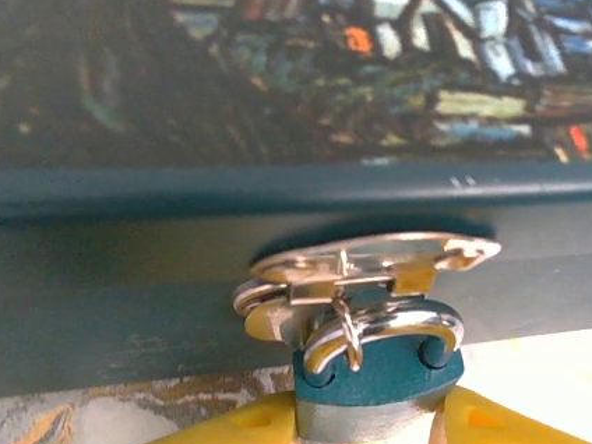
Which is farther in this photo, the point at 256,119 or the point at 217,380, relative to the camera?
the point at 217,380

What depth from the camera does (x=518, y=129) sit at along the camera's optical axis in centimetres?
6.0

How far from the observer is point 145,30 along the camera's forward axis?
0.202 ft

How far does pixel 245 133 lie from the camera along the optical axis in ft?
0.189

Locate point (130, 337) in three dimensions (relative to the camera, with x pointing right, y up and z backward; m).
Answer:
(-0.026, -0.019, -0.092)

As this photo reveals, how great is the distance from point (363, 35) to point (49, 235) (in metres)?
0.040

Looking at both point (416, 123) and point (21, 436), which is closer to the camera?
point (416, 123)

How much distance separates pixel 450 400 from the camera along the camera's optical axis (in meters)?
0.083

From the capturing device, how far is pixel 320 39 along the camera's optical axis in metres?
0.064

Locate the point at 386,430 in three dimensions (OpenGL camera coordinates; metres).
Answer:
(0.016, -0.036, -0.095)

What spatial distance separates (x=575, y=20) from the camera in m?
0.068

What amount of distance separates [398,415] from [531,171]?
1.93 inches

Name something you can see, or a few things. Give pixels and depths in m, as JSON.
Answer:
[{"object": "metal hasp", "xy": [366, 267], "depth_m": 0.065}, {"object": "tiny blue-bodied padlock", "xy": [373, 374], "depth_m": 0.082}]

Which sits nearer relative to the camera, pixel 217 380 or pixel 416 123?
pixel 416 123

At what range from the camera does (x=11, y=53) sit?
5.9cm

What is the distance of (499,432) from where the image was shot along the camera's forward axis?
73 mm
